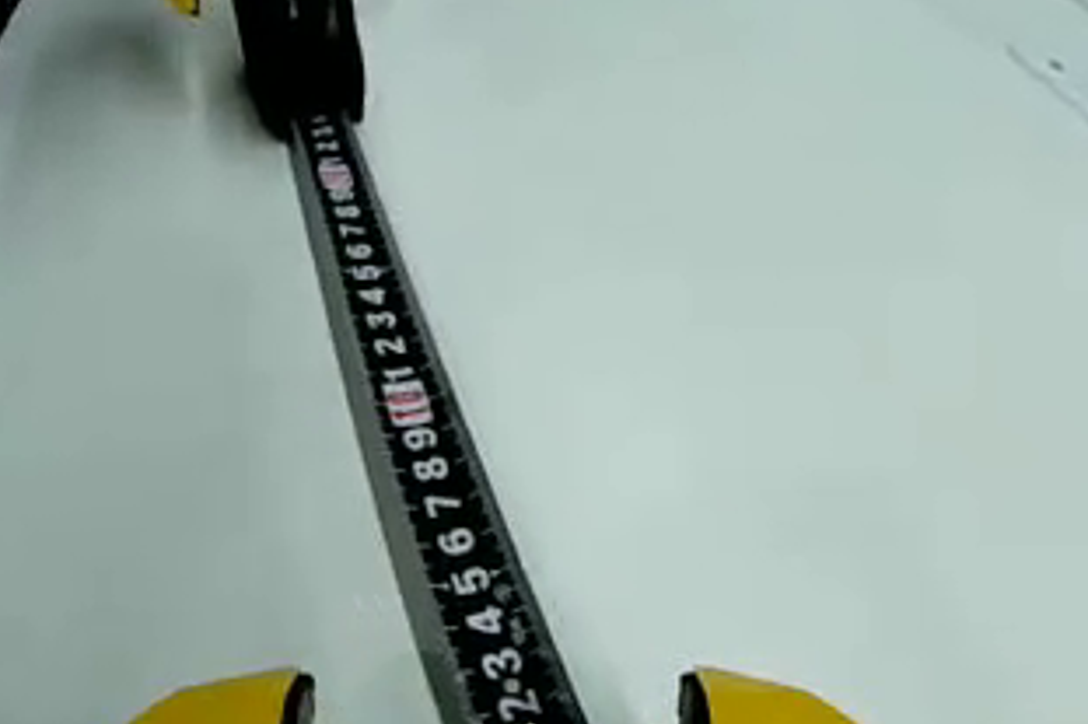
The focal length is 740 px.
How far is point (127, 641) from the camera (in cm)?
15.0
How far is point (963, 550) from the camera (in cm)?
15.5
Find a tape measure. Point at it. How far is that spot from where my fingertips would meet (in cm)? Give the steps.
Where the fingertips would meet: at (517, 646), depth ≈ 12.5 cm
Tape measure: at (505, 697), depth ≈ 13.7 cm
Ahead = object depth - fingertip depth = 13.7 - 12.5 = 1.2 cm
Right of the fingertips ≈ -0.2 cm
Down from the fingertips ≈ 1.8 cm
Distance = √(ahead² + right² + down²) = √(1.2² + (-0.2)² + 1.8²) = 2.2 cm
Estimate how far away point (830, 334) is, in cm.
19.9
